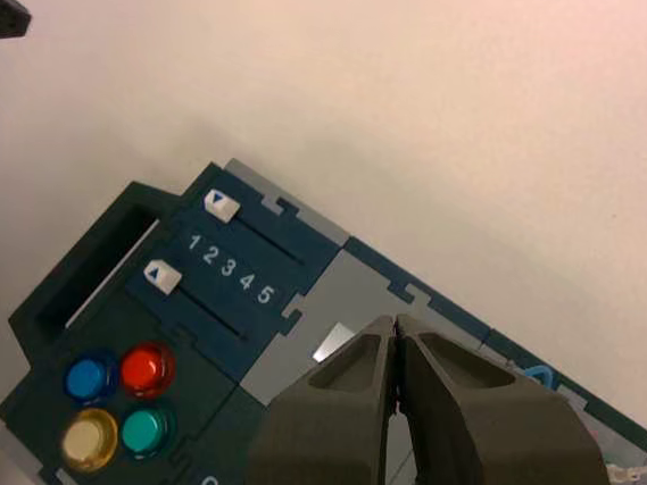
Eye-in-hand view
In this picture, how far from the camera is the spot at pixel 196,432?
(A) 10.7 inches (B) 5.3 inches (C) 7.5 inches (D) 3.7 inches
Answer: (A) 10.7 inches
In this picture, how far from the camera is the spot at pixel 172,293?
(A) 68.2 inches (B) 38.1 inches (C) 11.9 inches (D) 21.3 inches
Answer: (C) 11.9 inches
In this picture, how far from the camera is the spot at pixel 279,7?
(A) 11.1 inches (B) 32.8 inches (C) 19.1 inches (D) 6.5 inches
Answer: (C) 19.1 inches
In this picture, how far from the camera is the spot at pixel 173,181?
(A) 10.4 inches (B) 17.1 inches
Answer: (B) 17.1 inches
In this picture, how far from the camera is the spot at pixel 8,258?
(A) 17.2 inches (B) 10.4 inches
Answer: (A) 17.2 inches
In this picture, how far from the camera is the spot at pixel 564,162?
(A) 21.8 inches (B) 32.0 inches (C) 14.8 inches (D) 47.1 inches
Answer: (C) 14.8 inches
